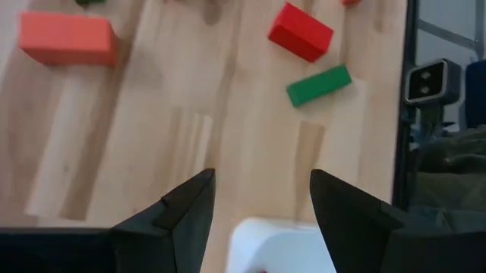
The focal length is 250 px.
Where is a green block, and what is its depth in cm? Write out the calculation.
Location: (324, 83)
Endpoints: (289, 97), (347, 73)
Size in pixels = sqrt((347 - 289)^2 + (97 - 73)^2) = 63 px
True size: about 7.2 cm
Distance from the camera = focal length * true size / size in pixels = 250 * 7.2 / 63 = 28.6 cm
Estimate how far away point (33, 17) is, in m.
0.185
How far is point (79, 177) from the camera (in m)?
0.208
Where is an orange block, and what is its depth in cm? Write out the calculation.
Location: (63, 39)
Endpoints: (67, 63), (68, 15)
Size in pixels = sqrt((68 - 67)^2 + (63 - 15)^2) = 48 px
True size: about 3.8 cm
Distance from the camera = focal length * true size / size in pixels = 250 * 3.8 / 48 = 19.8 cm
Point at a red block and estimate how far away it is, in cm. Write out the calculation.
Location: (299, 32)
Endpoints: (276, 19), (327, 48)
Size in pixels = sqrt((327 - 276)^2 + (48 - 19)^2) = 59 px
True size: about 6.1 cm
Distance from the camera = focal length * true size / size in pixels = 250 * 6.1 / 59 = 25.8 cm
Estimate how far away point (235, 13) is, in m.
0.262
